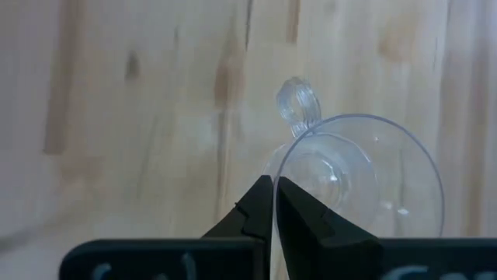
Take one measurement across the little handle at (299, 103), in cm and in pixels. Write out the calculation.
Physical size ~ 3.7 cm
Endpoints: (281, 115), (314, 94)
Size in pixels = sqrt((314 - 281)**2 + (115 - 94)**2) = 39 px
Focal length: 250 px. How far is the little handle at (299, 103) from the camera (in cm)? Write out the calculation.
Distance = focal length * physical size / size in pixels = 250 * 3.7 / 39 = 23.7 cm
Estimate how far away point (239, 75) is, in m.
0.210
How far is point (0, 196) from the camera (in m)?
0.163
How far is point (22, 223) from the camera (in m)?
0.166
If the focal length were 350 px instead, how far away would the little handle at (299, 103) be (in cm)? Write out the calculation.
Distance = focal length * physical size / size in pixels = 350 * 3.7 / 39 = 33.2 cm
